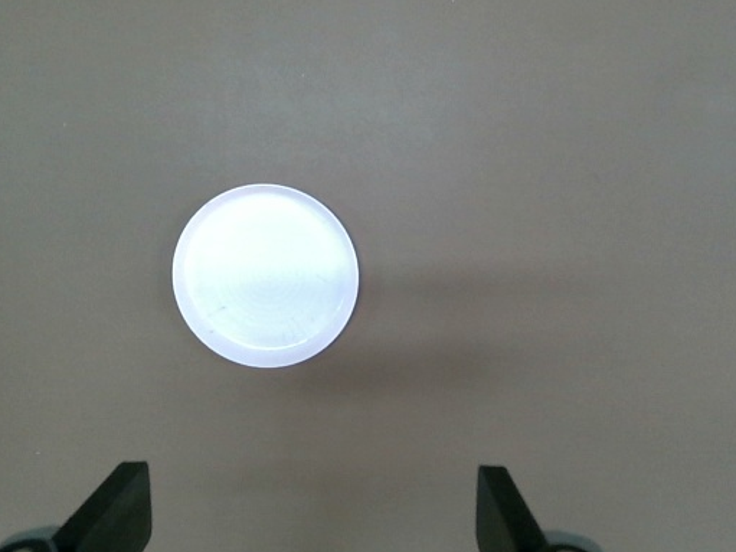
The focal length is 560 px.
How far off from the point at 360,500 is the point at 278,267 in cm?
26.6

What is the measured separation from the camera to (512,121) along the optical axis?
21.44 inches

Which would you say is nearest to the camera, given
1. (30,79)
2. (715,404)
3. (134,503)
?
(134,503)

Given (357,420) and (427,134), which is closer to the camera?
(427,134)

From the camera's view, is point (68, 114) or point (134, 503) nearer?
point (134, 503)

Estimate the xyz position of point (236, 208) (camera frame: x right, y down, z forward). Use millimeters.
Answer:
(-128, -66, 543)

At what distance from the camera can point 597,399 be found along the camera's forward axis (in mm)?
585

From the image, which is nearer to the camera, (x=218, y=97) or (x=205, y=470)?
(x=218, y=97)

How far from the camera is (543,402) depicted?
0.584 m

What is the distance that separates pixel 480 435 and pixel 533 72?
370 mm

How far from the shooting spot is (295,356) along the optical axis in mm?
562

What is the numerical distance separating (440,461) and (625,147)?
0.370 m

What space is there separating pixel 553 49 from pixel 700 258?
0.256m

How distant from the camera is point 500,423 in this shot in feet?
1.924

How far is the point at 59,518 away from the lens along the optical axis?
597 mm

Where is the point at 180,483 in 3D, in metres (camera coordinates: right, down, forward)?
(-0.202, 0.223, 0.593)

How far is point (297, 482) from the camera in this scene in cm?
59.4

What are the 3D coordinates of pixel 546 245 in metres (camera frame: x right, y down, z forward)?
(0.179, -0.030, 0.562)

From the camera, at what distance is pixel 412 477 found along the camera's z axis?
1.948 ft

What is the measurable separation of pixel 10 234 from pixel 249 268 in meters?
0.247

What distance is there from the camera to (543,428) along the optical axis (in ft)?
1.930

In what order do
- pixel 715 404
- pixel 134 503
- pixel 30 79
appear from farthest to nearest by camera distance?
pixel 715 404
pixel 30 79
pixel 134 503

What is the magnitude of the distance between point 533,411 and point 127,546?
0.512m
